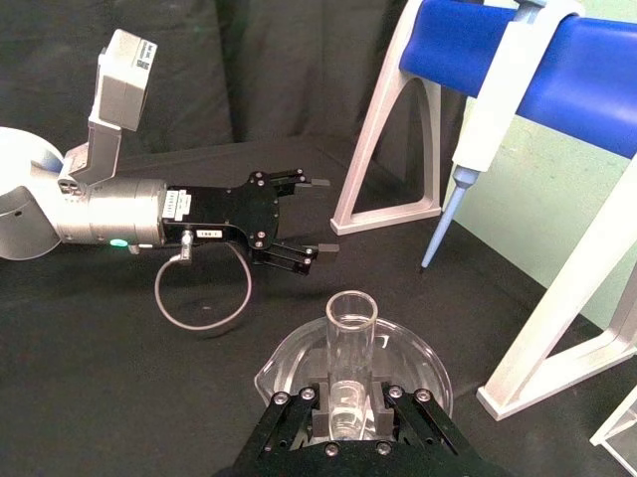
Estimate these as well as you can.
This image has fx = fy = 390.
**Question:** Of point column 537, row 384 and point column 538, row 212, which one is farther from the camera?
A. point column 537, row 384
B. point column 538, row 212
**Answer:** B.

**Question:** Where along the depth axis is point column 467, row 390, counting from the camera?
A. 34 centimetres
B. 64 centimetres
**Answer:** A.

**Question:** what is distance of point column 79, row 373 to the camera
A. 50 centimetres
B. 33 centimetres
**Answer:** B.

**Question:** So how far is point column 276, row 193 from point column 488, row 442?
A. 53 centimetres
B. 27 centimetres
**Answer:** B.

